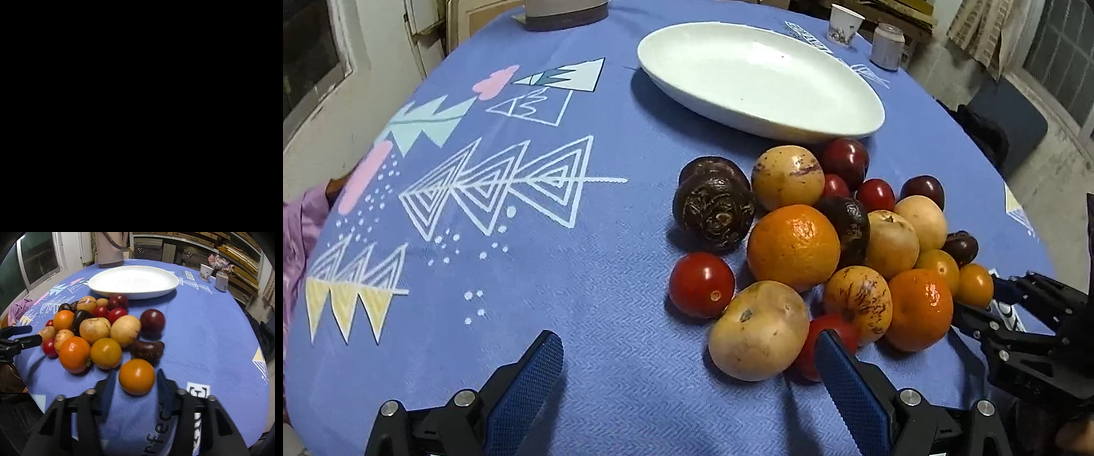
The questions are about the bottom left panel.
> Measured side to side, is the small orange fruit at pixel (137,377) larger than 5 cm? Reply YES or NO.
NO.
> How far away does the small orange fruit at pixel (137,377) sit from the point where this was shot?
9.4 cm, roughly.
